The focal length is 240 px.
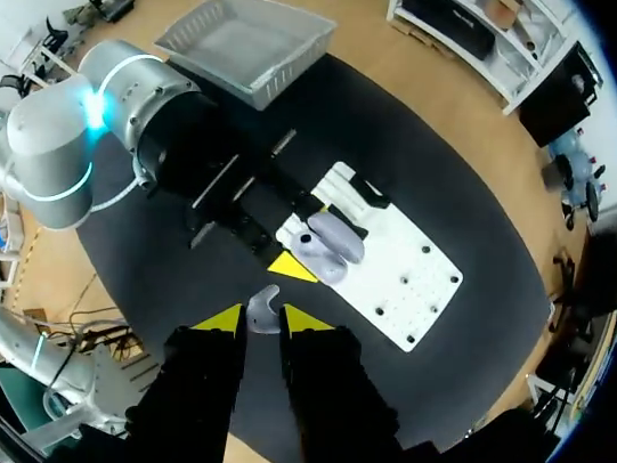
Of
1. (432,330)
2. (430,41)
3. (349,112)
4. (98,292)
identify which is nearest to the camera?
(432,330)

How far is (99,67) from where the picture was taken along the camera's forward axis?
14.0 cm

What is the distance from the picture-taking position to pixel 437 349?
35.0cm

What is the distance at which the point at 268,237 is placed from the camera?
185mm

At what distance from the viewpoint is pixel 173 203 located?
1.206ft

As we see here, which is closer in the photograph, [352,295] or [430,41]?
[352,295]

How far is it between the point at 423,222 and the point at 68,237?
195.5 centimetres

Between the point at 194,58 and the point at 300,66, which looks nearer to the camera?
the point at 300,66

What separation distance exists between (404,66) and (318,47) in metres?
1.338

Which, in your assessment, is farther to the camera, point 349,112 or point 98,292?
point 98,292

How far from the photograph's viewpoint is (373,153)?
0.382 metres

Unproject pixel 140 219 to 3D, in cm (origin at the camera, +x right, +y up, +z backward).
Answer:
(-30.2, 1.9, -36.3)

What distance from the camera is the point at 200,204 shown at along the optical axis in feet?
0.565

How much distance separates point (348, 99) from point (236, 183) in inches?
12.77

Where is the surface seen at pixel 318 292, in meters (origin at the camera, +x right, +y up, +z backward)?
(0.017, -0.092, -0.359)

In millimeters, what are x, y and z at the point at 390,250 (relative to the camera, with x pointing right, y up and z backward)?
(128, -30, -360)

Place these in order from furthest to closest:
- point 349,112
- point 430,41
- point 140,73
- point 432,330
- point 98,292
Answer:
point 430,41 > point 98,292 > point 349,112 > point 432,330 > point 140,73

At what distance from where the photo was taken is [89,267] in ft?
3.473

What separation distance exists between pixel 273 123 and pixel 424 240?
321 mm

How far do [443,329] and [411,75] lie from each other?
5.093ft

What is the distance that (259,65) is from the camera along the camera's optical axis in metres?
0.401

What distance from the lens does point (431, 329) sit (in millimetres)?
353

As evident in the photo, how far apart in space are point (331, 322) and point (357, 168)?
9.68 inches
